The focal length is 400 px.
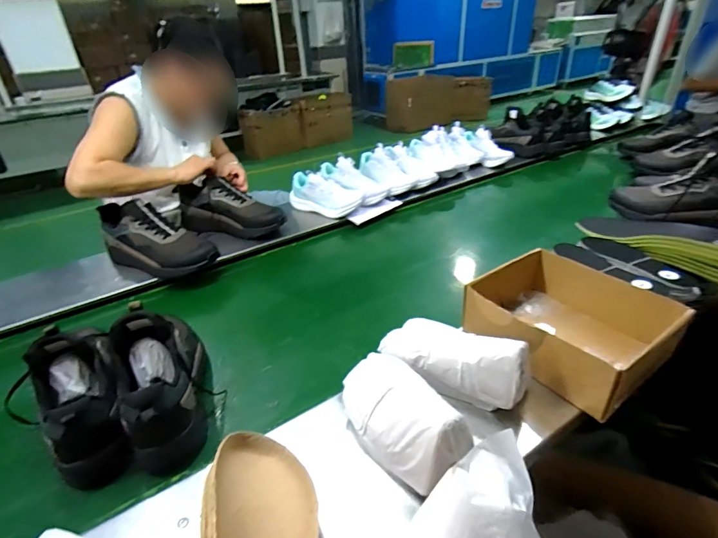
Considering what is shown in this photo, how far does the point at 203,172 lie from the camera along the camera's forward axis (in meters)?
1.063

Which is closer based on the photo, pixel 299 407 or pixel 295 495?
pixel 295 495

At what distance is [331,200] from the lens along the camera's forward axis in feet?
3.769

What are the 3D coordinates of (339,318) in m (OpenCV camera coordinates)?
(-0.041, 0.104, 0.828)

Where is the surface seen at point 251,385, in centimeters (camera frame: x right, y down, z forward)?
(-18.7, 20.2, 69.4)

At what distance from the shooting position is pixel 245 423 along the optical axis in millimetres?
628

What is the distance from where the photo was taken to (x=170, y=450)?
21.72 inches

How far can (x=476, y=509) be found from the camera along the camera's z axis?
26.0cm

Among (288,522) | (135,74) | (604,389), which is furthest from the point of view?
(135,74)

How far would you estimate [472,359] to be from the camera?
0.568m

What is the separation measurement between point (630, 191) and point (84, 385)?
4.135 ft

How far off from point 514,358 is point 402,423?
0.582ft

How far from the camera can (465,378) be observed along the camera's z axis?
22.71 inches

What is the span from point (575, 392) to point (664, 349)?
144mm

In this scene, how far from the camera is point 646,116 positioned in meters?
1.787

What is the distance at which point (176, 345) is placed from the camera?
61.8 cm

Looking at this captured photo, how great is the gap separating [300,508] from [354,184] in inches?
38.05

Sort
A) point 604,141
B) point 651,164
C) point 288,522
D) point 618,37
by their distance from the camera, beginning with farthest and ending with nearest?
point 618,37 → point 604,141 → point 651,164 → point 288,522

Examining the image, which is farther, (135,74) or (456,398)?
(135,74)

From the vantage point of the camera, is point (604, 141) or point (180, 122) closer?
point (180, 122)

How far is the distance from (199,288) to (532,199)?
1110 millimetres

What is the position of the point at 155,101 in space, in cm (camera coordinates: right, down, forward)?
(-51.4, -42.3, 100.8)

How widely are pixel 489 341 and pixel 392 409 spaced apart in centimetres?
17.7
